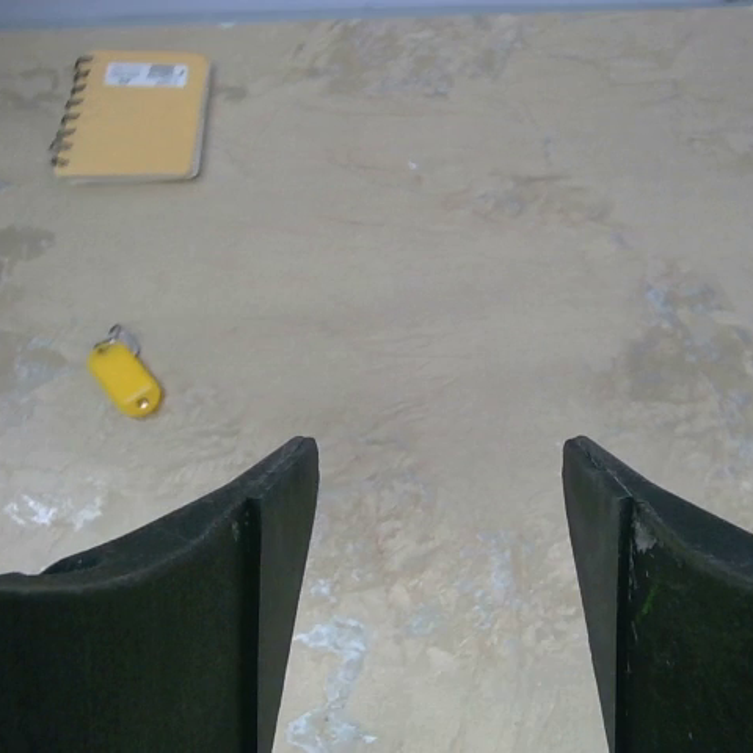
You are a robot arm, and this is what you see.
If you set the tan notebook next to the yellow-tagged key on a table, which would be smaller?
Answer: the yellow-tagged key
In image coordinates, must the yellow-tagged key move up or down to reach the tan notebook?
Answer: up
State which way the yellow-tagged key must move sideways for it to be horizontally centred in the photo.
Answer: right
